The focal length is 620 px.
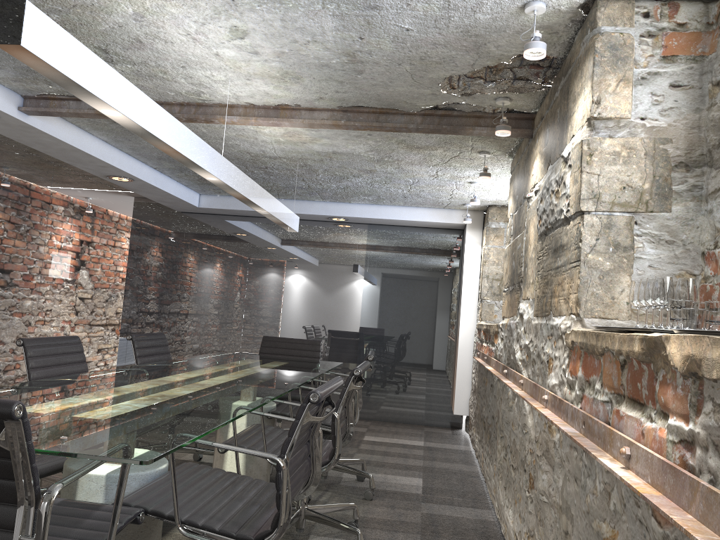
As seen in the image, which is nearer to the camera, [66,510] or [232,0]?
[66,510]

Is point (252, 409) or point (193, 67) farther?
point (193, 67)

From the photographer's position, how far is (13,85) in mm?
3385

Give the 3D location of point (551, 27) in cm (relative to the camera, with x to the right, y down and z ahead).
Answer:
(70, -88, 226)

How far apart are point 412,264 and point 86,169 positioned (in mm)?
3176

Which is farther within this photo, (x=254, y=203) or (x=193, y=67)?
(x=254, y=203)

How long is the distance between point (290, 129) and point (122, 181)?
2.08 meters

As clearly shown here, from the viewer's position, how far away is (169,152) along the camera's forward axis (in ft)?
7.95

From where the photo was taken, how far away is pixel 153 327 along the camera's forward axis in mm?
6698

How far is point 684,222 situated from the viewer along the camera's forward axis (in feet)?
6.39

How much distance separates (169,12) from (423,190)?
3181 mm

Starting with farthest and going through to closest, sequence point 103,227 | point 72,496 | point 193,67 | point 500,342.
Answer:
point 103,227, point 500,342, point 193,67, point 72,496

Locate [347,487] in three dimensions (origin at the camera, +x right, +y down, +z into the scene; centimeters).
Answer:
(-8, 133, 382)

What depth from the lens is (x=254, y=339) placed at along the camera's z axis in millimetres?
6567

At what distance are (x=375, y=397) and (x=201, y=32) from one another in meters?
4.51

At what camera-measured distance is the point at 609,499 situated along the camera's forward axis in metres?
1.47

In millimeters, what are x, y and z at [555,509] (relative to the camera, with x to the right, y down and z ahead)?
(648, 795, 2072)

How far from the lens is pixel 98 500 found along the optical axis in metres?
1.99

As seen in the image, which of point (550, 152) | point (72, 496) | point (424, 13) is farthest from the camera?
point (550, 152)

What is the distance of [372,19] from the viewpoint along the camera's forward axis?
230 centimetres

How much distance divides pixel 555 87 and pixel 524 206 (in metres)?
0.82

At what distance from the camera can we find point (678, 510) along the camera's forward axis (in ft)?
3.29

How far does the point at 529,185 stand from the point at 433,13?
4.06 feet
